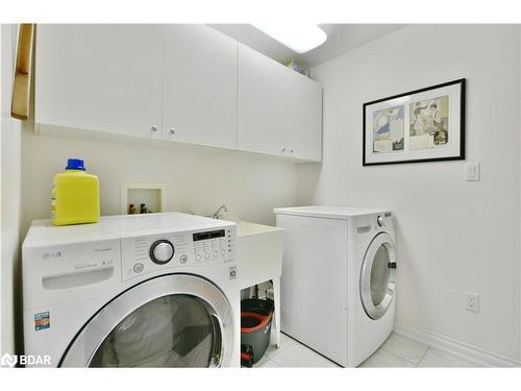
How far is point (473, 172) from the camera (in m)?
1.569
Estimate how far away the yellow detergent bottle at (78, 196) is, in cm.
104.5
